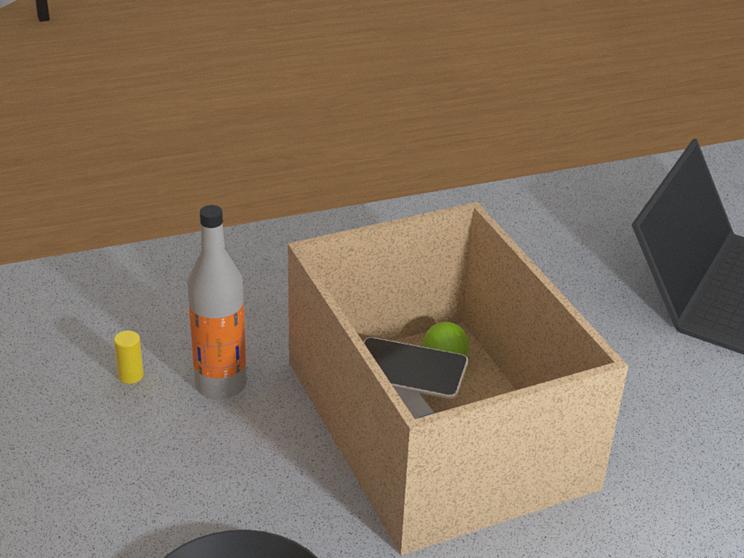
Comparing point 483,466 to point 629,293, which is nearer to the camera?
point 483,466

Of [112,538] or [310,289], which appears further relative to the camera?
[310,289]

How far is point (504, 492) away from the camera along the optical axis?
1.528 meters

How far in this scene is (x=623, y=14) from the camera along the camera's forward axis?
14.598 ft

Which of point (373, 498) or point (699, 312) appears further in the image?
point (699, 312)

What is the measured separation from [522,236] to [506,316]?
383mm

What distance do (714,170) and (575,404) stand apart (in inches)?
38.57

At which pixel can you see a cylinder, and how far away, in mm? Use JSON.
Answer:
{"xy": [128, 357], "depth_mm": 1724}

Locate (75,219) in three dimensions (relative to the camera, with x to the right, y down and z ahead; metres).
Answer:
(-0.803, -0.163, 3.248)

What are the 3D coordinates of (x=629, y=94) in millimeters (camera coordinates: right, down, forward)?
(847, -608, 3938)

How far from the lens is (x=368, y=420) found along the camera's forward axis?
4.975ft

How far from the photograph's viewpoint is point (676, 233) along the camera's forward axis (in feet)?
6.331

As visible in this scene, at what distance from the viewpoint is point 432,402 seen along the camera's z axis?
5.705ft

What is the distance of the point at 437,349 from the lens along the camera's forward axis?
1738 mm

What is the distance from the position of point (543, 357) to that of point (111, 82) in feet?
8.472

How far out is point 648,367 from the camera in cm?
182.3

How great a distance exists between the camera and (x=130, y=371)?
174.0cm

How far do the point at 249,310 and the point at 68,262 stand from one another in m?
0.331
